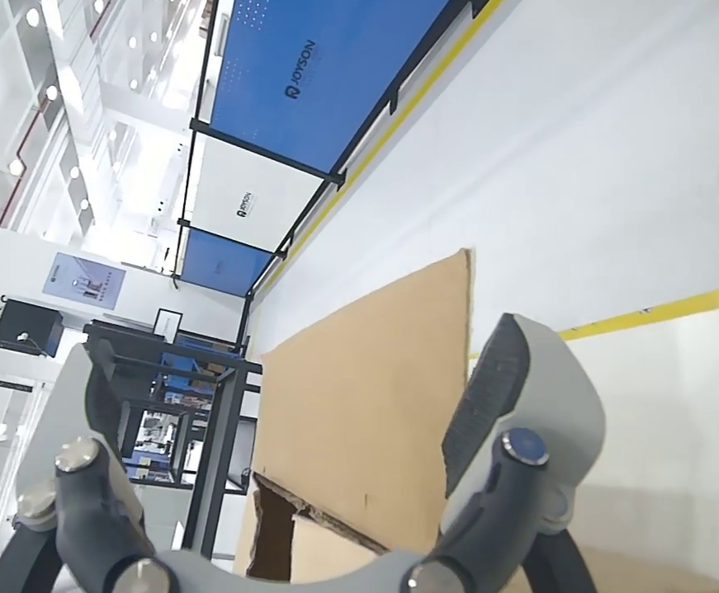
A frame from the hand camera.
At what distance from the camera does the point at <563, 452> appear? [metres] About 0.081 metres.
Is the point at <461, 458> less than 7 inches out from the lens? Yep.
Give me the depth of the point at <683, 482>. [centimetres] About 21.9 centimetres.
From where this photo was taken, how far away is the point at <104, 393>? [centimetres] About 9.2 centimetres.
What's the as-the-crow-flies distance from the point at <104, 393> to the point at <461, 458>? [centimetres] About 8.5 centimetres.
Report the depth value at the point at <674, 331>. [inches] About 9.5 inches.
